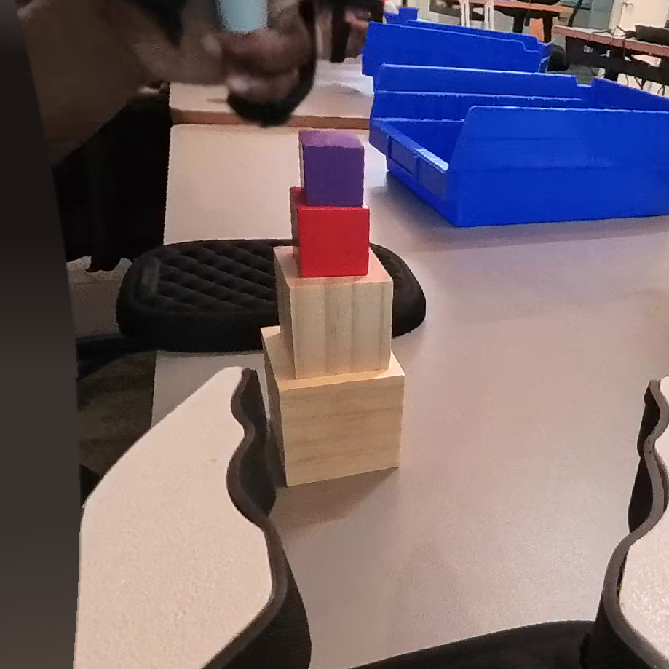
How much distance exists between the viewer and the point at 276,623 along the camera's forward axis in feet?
0.226

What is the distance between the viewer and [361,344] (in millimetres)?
235

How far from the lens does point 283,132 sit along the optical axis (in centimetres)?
83.4

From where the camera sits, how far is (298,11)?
0.320m

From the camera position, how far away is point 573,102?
0.716 metres

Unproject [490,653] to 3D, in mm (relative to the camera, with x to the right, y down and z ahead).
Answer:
(47, 97, 160)

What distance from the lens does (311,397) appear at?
235 mm

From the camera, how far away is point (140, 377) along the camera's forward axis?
1292 millimetres

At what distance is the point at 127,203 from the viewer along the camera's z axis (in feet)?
4.073

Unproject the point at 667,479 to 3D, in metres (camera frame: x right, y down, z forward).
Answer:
(0.052, 0.023, 0.082)

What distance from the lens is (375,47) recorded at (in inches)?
39.64
